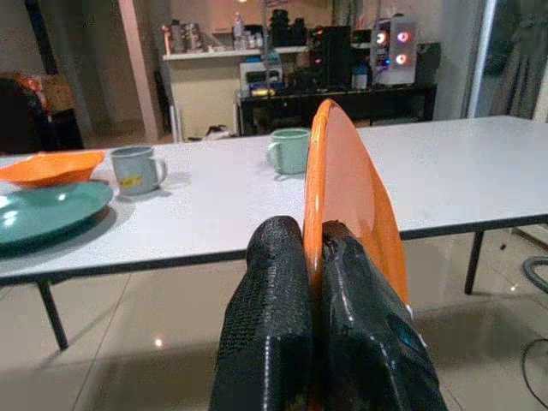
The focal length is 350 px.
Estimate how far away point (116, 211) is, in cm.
58.2
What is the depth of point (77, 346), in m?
1.177
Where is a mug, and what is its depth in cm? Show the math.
Pixel: (134, 163)
Edges: (116, 174), (165, 162)
Span in pixels = sqrt((165 - 116)^2 + (174 - 162)^2) = 50 px
True span: about 9.3 cm
Depth = focal length * true span / span in pixels = 350 * 9.3 / 50 = 65.1 cm
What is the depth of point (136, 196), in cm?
64.0
